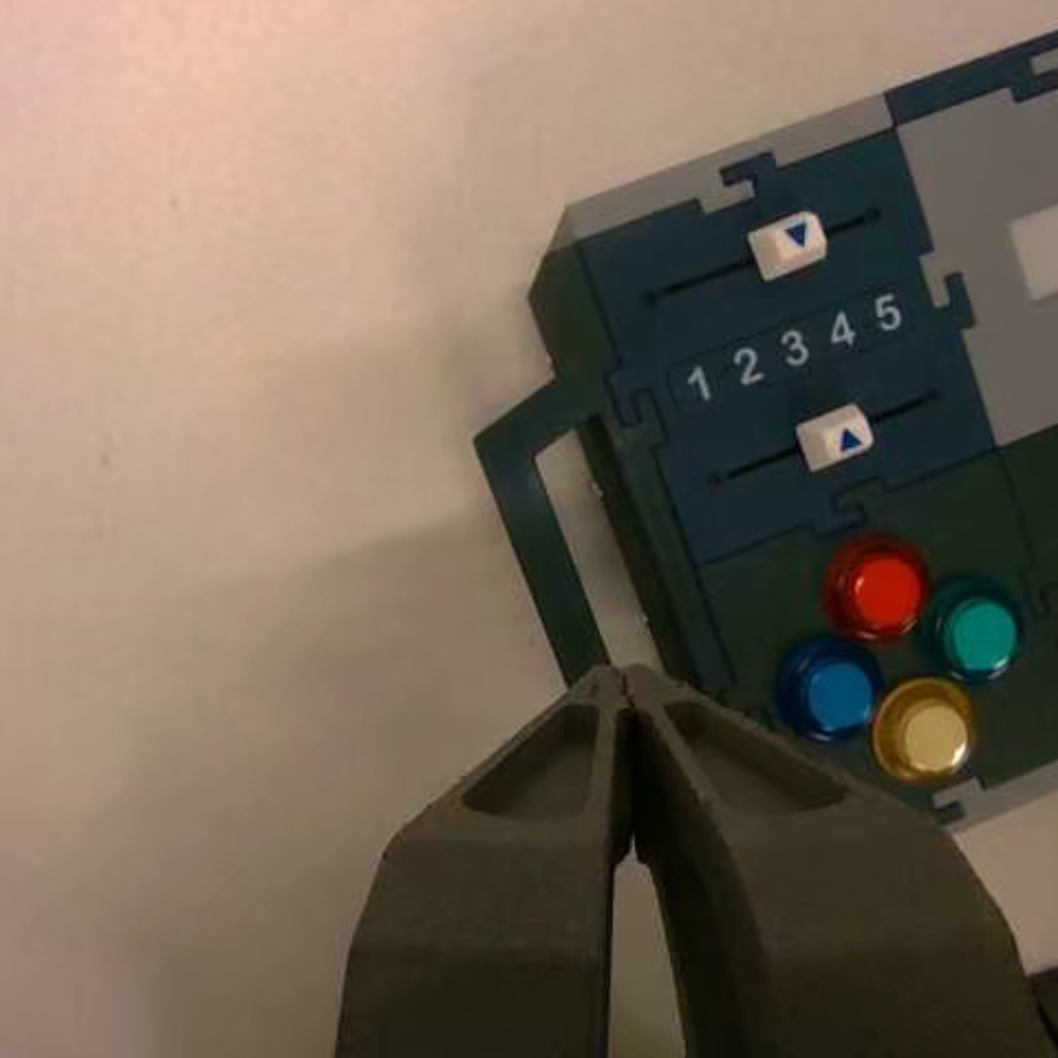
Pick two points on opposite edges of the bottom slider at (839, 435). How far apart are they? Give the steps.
Physical size ≈ 2.0 cm
Opposite edges: (801, 451), (868, 423)
Size in pixels = sqrt((868 - 801)^2 + (451 - 423)^2) = 73 px
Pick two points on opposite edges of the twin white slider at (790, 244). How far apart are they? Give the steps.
Physical size ≈ 2.0 cm
Opposite edges: (754, 259), (823, 231)
Size in pixels = sqrt((823 - 754)^2 + (259 - 231)^2) = 74 px
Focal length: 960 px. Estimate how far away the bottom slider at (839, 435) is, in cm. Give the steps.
Distance from the camera = focal length * physical size / size in pixels = 960 * 2.0 / 73 = 26.3 cm
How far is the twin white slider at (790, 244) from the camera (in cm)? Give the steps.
Distance from the camera = focal length * physical size / size in pixels = 960 * 2.0 / 74 = 25.9 cm
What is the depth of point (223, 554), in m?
0.352
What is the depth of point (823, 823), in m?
0.085
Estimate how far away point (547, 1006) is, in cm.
6.9
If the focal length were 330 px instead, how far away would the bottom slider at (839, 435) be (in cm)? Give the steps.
Distance from the camera = focal length * physical size / size in pixels = 330 * 2.0 / 73 = 9.0 cm
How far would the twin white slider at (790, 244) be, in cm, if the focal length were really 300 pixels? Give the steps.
Distance from the camera = focal length * physical size / size in pixels = 300 * 2.0 / 74 = 8.1 cm
